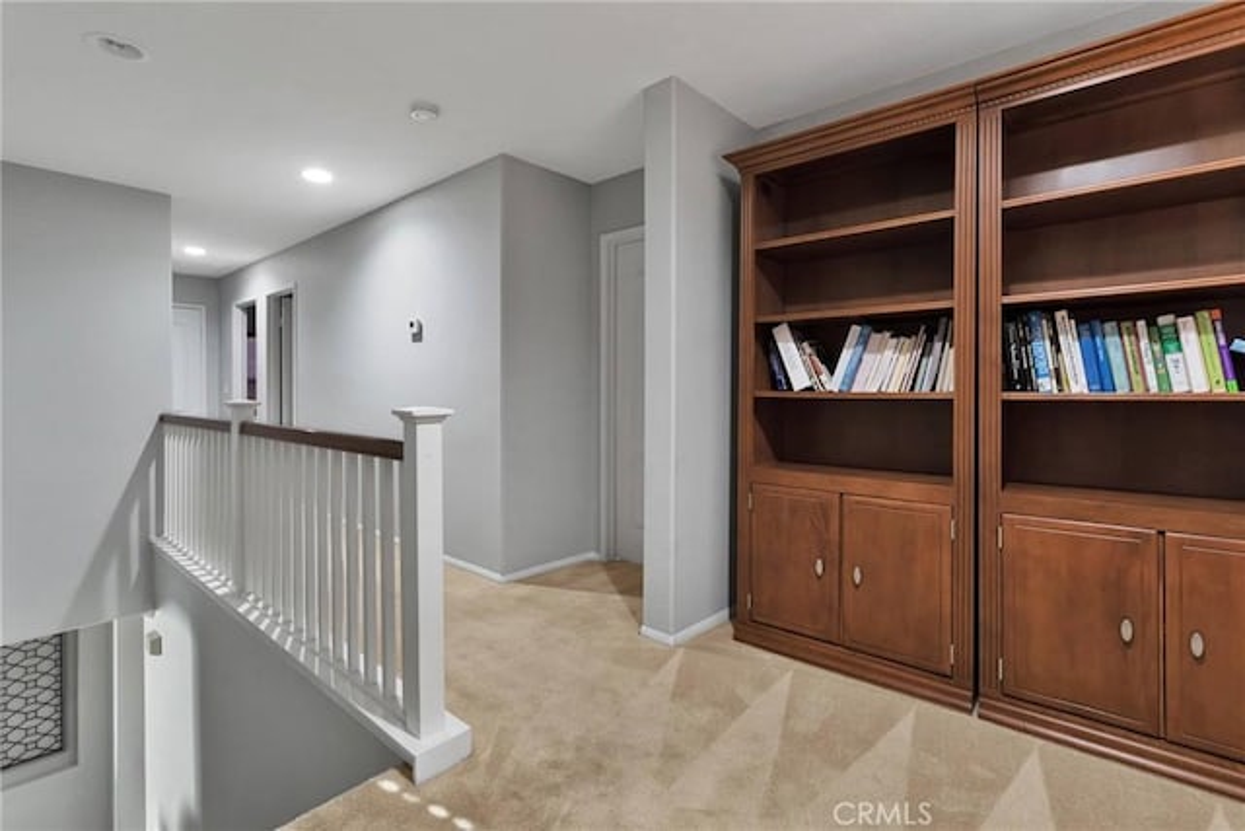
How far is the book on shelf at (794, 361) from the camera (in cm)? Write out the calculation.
Endpoints: (778, 324), (804, 390)
Physical size ≈ 29.5 cm
Apparent size = sqrt((804 - 778)^2 + (390 - 324)^2) = 71 px
Focal length ≈ 620 px
Distance = focal length * physical size / apparent size = 620 * 29.5 / 71 = 257.6 cm
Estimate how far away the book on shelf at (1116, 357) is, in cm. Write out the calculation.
Endpoints: (1109, 321), (1124, 393)
Physical size ≈ 22.8 cm
Apparent size = sqrt((1124 - 1109)^2 + (393 - 321)^2) = 74 px
Distance = focal length * physical size / apparent size = 620 * 22.8 / 74 = 191.0 cm
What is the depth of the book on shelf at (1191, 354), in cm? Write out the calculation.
Endpoints: (1185, 316), (1202, 392)
Physical size ≈ 23.0 cm
Apparent size = sqrt((1202 - 1185)^2 + (392 - 316)^2) = 78 px
Distance = focal length * physical size / apparent size = 620 * 23.0 / 78 = 182.8 cm
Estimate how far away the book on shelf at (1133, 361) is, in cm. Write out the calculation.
Endpoints: (1126, 321), (1139, 393)
Physical size ≈ 22.7 cm
Apparent size = sqrt((1139 - 1126)^2 + (393 - 321)^2) = 73 px
Distance = focal length * physical size / apparent size = 620 * 22.7 / 73 = 192.8 cm
